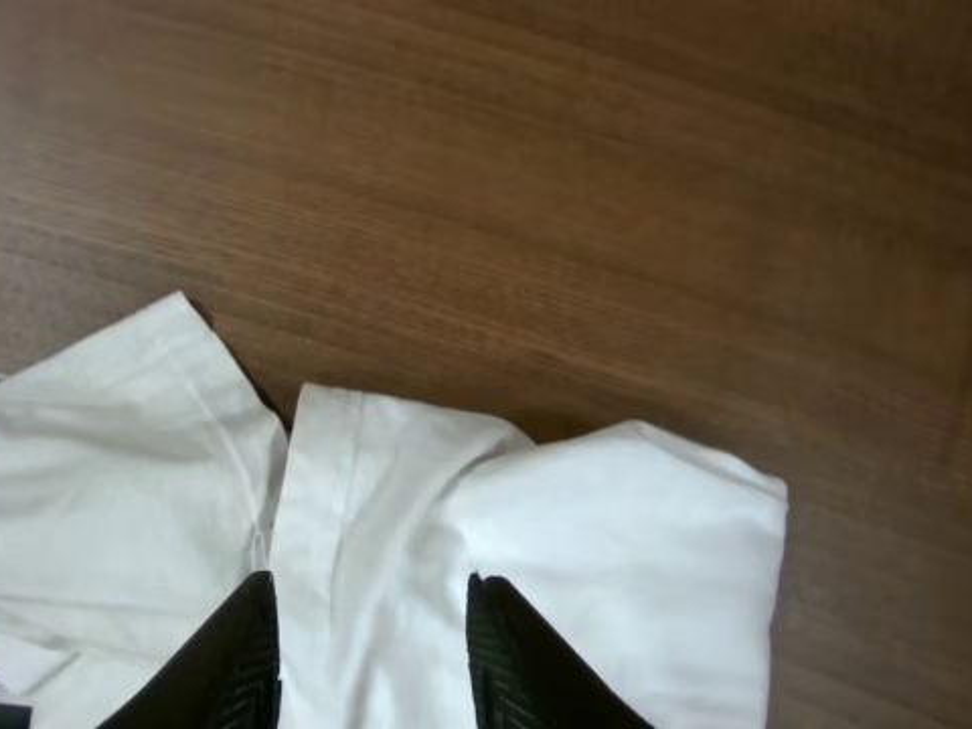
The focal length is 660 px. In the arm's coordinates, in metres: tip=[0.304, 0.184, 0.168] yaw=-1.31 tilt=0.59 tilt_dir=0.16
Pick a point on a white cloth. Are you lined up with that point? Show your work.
White cloth: at (37, 517)
Going straight down, the gripper lands at: (361, 523)
Offset right in the image ≈ -0.114 m
Offset up in the image ≈ 0.000 m
Image right, in the arm's axes = (cos(yaw), sin(yaw)) = (cos(-1.31), sin(-1.31)) = (0.258, -0.966)
Image up, in the arm's axes = (-sin(yaw), cos(yaw)) = (0.966, 0.258)
Move = offset right · image right + offset up · image up = -0.114 · (0.258, -0.966) + 0.000 · (0.966, 0.258) = (-0.029, 0.110) m
Target = tip + move = (0.304, 0.184) + (-0.029, 0.110) = (0.275, 0.294) m
Length of the move = √((-0.029)² + 0.110²) = 0.114 m
Lined up (within 0.02 m)? 0.114 ≥ 0.02, so no
